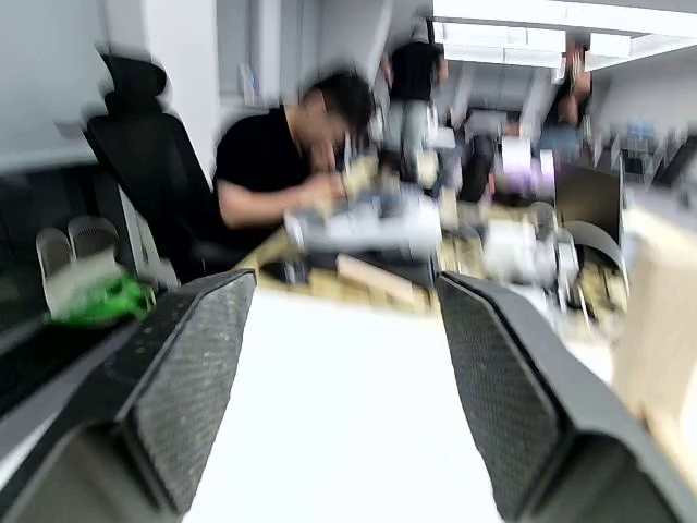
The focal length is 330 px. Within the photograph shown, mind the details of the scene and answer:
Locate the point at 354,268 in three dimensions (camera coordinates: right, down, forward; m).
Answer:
(0.014, -0.002, 0.551)

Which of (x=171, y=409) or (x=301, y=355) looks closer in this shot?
(x=171, y=409)

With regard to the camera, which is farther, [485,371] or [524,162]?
[524,162]

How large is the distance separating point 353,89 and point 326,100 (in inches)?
3.09

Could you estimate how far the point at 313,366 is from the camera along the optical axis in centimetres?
38.2

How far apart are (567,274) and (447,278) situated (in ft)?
1.824

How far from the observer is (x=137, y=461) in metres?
0.053

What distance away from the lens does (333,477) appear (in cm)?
27.2

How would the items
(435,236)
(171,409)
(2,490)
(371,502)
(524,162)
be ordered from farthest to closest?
(524,162) → (435,236) → (371,502) → (171,409) → (2,490)

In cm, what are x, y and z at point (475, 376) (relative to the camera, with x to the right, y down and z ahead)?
(3.0, 2.5, 7.6)

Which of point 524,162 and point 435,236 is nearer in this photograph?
point 435,236

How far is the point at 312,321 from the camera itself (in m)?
0.456

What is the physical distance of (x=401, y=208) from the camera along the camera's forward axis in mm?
586

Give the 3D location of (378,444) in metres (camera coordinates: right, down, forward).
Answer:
(0.029, 0.160, 0.302)

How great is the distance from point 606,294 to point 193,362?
2.400 ft

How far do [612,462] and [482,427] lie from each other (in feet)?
0.095

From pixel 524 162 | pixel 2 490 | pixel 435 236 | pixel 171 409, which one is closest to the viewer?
pixel 2 490

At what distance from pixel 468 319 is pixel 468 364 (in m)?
0.011

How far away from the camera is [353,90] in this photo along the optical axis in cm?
89.0

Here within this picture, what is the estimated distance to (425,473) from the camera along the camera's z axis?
28.0 cm

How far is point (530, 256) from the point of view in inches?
21.60

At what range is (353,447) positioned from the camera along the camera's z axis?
298 millimetres

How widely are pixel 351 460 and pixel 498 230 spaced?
0.456 meters
